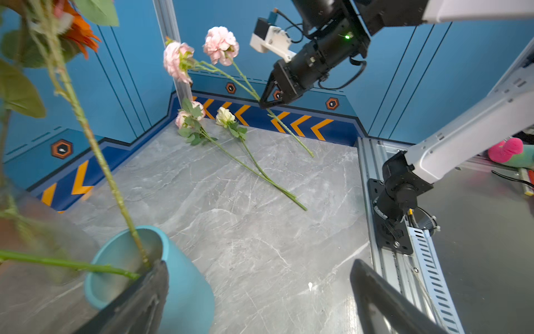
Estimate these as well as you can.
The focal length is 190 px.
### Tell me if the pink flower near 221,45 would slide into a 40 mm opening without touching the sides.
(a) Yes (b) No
b

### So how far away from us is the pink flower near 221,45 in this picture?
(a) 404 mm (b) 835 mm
a

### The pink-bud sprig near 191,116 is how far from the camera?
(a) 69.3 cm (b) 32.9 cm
a

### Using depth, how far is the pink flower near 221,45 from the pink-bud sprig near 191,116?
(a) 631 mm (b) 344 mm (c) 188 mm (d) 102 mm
b

